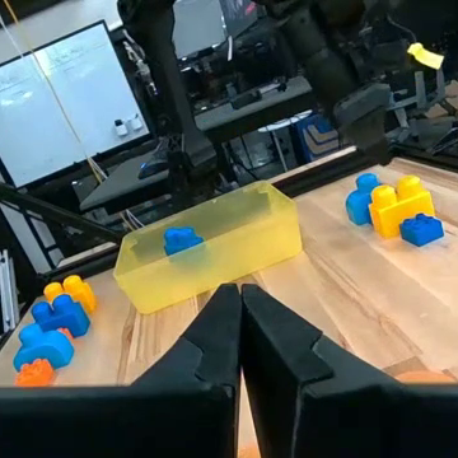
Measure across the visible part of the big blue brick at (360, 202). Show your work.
True size ~ 6.8 cm
Endpoints: (355, 222), (368, 173)
Size in the image = sqrt((368 - 355)**2 + (222 - 173)**2) = 51 px
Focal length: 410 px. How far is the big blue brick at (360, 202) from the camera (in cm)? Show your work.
Depth = focal length * true size / size in the image = 410 * 6.8 / 51 = 54.7 cm
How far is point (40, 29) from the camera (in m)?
2.640
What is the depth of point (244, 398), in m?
0.341
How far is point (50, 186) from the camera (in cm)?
313.5
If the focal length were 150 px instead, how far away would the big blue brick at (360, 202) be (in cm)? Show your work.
Depth = focal length * true size / size in the image = 150 * 6.8 / 51 = 20.0 cm
